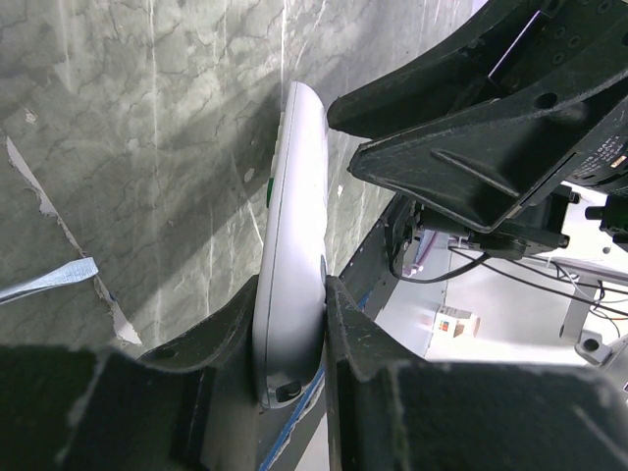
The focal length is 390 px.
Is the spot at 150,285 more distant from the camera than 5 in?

Yep

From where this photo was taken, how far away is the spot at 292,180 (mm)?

~132 mm

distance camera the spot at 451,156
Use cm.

~16.9 cm

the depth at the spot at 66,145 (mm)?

~112 mm

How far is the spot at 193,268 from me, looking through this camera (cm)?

~16.9 cm

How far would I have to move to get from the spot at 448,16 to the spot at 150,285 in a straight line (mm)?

~449 mm

